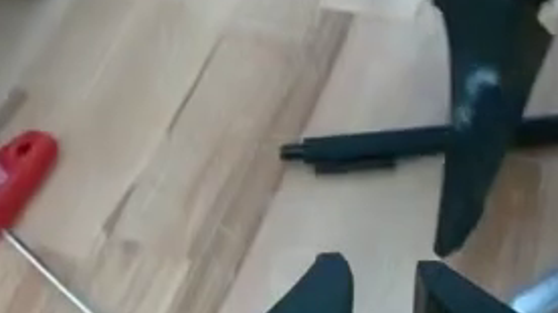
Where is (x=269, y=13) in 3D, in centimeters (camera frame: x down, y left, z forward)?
(-6.3, 0.4, 29.4)

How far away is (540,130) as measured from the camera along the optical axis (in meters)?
0.218

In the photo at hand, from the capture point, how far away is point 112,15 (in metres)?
0.326

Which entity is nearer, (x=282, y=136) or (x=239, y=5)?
(x=282, y=136)

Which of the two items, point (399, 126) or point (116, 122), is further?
point (116, 122)

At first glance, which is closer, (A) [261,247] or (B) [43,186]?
(A) [261,247]

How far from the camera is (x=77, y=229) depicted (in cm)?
26.4

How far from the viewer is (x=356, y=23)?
276 millimetres

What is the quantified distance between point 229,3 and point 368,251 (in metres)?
0.143

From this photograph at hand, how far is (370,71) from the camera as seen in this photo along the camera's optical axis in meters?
0.260

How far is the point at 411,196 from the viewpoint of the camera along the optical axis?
227 mm

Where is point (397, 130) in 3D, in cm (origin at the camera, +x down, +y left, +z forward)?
(-0.9, -4.3, 23.5)

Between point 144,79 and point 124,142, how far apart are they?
0.033m

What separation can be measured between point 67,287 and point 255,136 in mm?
91

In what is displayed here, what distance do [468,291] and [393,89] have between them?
0.560 ft

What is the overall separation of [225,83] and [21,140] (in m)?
0.087

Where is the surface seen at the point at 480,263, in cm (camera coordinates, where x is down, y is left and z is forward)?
(3.5, -6.5, 20.7)

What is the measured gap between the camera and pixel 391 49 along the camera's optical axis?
26.3 cm

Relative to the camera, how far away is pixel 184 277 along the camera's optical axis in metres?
0.238

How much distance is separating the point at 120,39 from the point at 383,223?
162 millimetres

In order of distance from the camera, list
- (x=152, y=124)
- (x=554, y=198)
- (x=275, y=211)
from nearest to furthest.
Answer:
(x=554, y=198) < (x=275, y=211) < (x=152, y=124)

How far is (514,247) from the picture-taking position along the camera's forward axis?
206 mm

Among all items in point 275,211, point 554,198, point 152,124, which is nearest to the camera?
point 554,198
